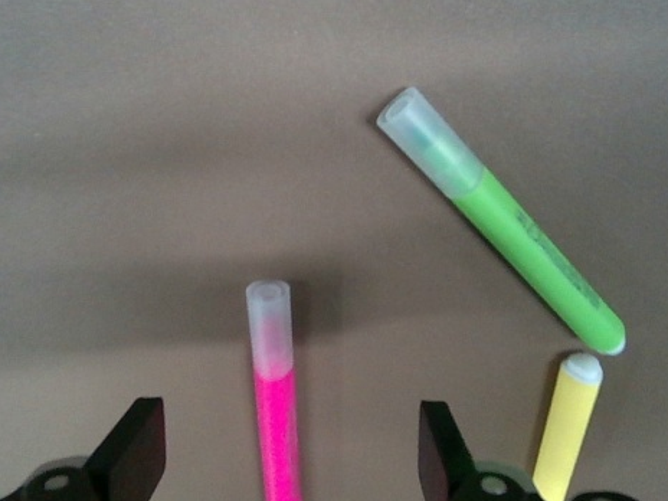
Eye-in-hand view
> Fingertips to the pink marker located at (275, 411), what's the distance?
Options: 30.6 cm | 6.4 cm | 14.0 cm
6.4 cm
